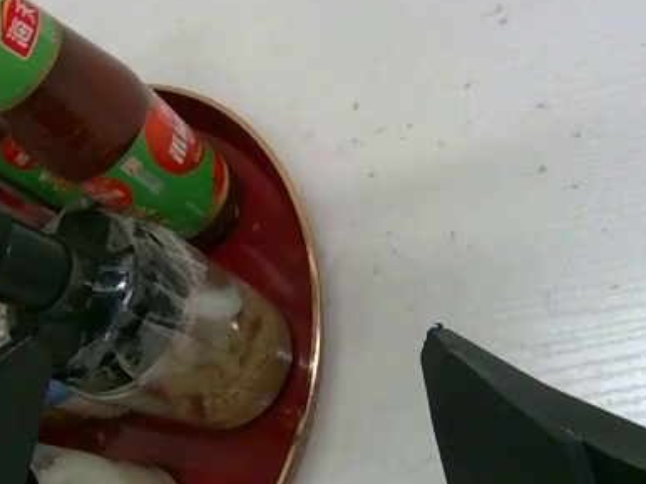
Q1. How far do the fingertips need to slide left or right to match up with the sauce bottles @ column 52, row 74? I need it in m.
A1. Just about 0.064 meters left.

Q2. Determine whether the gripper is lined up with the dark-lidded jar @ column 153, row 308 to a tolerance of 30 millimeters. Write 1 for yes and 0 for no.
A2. 0

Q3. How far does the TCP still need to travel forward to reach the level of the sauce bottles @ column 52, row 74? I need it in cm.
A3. The sauce bottles @ column 52, row 74 is 11.4 centimeters ahead.

